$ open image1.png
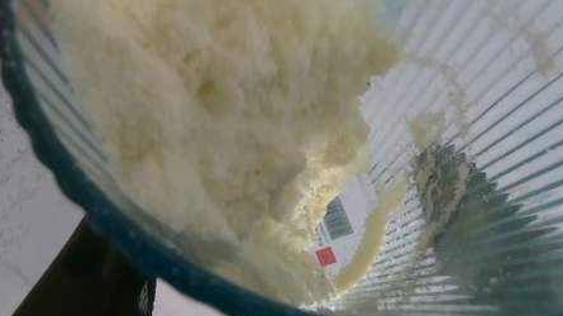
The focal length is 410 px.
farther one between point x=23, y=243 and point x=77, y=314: Point x=23, y=243.
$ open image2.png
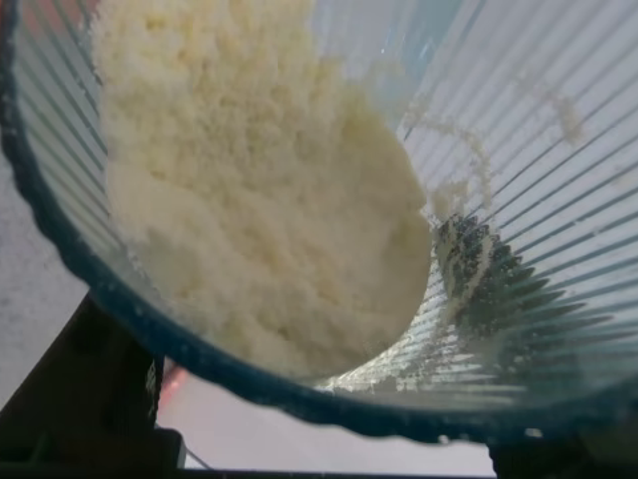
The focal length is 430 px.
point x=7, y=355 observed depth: 29 cm.
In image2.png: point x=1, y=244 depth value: 22 cm.
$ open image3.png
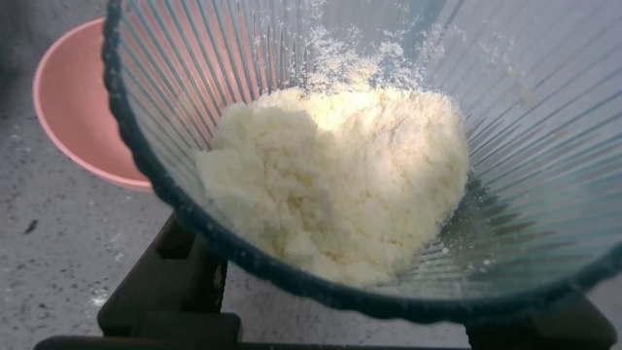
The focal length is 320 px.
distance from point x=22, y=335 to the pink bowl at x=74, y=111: 15 cm.
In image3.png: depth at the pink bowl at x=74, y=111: 23 cm.
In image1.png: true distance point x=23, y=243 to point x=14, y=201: 10 cm.
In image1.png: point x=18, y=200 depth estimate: 33 cm.
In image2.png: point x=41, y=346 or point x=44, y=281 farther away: Point x=41, y=346.
